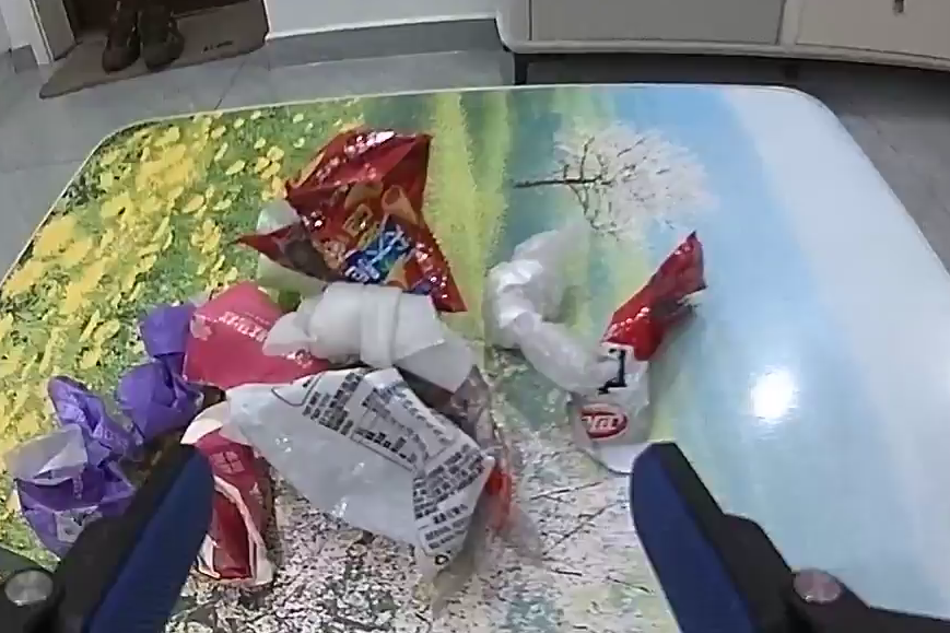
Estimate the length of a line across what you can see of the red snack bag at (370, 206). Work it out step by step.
Actual span ≈ 6.1 cm
Endpoints: (351, 280), (390, 132)
Span in pixels = √((390 - 351)² + (280 - 132)²) = 153 px
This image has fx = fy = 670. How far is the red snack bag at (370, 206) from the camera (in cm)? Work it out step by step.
Distance from the camera = focal length × actual span / span in pixels = 670 × 6.1 / 153 = 26.7 cm
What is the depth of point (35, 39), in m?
2.063
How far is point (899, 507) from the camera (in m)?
0.211
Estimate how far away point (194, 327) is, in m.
0.275
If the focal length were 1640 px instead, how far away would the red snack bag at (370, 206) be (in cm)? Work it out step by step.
Distance from the camera = focal length × actual span / span in pixels = 1640 × 6.1 / 153 = 65.4 cm
